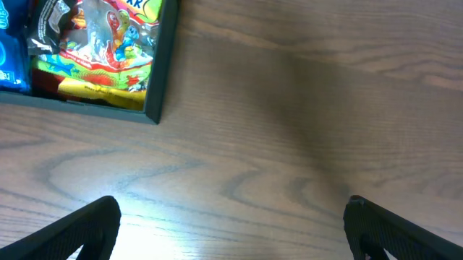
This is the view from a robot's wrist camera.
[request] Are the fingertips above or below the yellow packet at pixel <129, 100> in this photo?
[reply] below
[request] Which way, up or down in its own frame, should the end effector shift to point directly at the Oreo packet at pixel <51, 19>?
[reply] up
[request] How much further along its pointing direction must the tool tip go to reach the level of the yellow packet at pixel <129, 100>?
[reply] 8.2 in
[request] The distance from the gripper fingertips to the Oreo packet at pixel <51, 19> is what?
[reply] 11.6 in
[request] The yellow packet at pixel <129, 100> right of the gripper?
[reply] no
